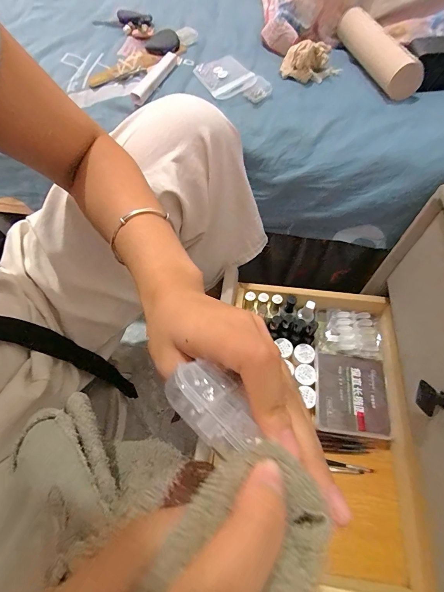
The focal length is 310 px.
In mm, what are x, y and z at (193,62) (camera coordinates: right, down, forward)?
(-48, -386, 508)

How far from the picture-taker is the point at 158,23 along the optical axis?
57.5cm

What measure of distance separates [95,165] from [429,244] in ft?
1.278

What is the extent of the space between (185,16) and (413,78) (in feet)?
1.386

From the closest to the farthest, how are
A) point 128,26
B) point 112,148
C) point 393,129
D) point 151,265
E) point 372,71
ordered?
point 151,265
point 112,148
point 393,129
point 372,71
point 128,26

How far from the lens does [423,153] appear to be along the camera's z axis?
1.309 ft

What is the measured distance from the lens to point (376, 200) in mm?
441

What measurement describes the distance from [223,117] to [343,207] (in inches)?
8.46

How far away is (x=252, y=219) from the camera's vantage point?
474 millimetres

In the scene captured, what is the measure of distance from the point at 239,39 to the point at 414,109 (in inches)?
12.19

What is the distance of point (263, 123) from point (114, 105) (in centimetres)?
22.2

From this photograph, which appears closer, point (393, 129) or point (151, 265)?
point (151, 265)

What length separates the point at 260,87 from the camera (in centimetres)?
45.9

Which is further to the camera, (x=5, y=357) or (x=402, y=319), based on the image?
(x=402, y=319)

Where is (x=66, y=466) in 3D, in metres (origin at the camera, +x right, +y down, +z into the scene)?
(-0.085, 0.094, 0.170)

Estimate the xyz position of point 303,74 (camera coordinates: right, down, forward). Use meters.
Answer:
(0.124, -0.335, 0.466)

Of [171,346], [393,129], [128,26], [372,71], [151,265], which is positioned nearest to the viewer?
[171,346]

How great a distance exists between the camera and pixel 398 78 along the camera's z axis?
17.97 inches

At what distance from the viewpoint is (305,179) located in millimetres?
439

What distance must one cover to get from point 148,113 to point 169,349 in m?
0.307

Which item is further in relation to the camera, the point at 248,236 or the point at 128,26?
the point at 128,26

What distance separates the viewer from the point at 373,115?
0.443m

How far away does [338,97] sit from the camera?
0.466 metres
